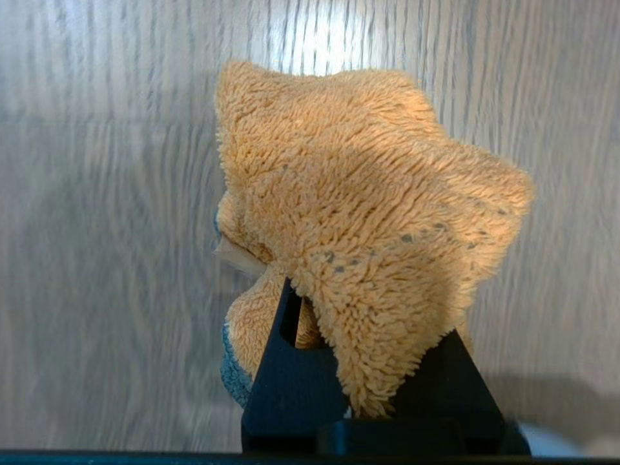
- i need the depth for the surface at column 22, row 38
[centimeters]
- 24.4 centimeters
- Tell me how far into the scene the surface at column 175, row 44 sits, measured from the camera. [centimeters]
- 25.0 centimeters
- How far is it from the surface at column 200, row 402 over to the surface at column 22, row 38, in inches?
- 10.1 inches
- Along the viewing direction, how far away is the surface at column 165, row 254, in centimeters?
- 27.1 centimeters
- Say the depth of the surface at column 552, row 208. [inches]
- 11.1 inches
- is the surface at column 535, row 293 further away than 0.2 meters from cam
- yes
